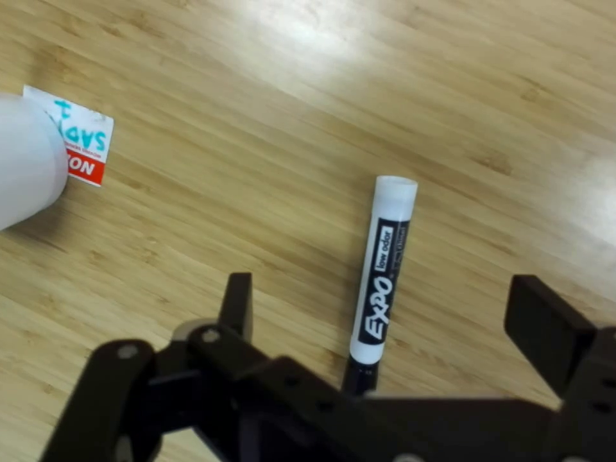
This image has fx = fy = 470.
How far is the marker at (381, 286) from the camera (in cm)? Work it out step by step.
Real size ≈ 1.7 cm
Opposite edges: (361, 283), (395, 289)
Size in the image = √((395 − 361)² + (289 − 283)²) = 35 px
Depth = focal length × real size / size in the image = 470 × 1.7 / 35 = 22.8 cm
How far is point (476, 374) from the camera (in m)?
0.247
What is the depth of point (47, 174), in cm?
23.5
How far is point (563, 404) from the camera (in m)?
0.085
